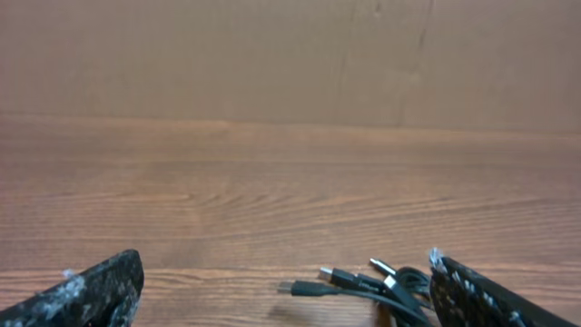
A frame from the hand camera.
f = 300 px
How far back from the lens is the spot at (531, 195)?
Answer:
446 mm.
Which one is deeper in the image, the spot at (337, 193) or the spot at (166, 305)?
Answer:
The spot at (337, 193).
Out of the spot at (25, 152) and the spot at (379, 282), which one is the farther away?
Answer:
The spot at (25, 152).
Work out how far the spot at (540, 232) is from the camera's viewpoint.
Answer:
374 mm.
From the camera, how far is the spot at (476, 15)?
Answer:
550 mm.
